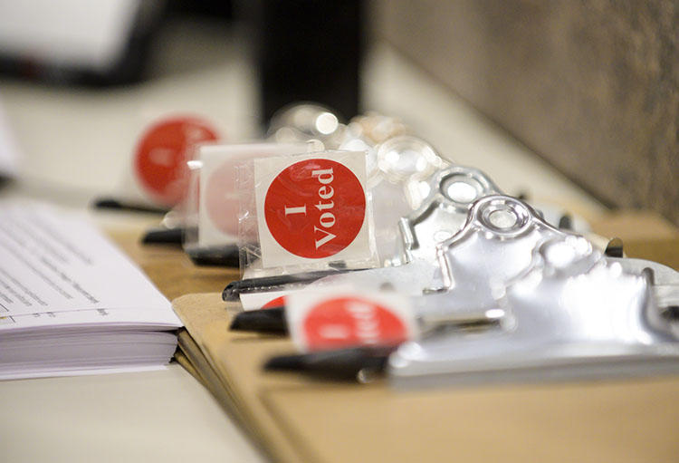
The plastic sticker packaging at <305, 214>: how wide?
5.1 centimetres
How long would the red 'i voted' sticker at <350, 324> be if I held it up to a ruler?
3.9 centimetres, roughly.
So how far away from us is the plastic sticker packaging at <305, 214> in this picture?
51.1 centimetres, roughly.
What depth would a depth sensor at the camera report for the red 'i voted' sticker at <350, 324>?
Roughly 44.5 centimetres.
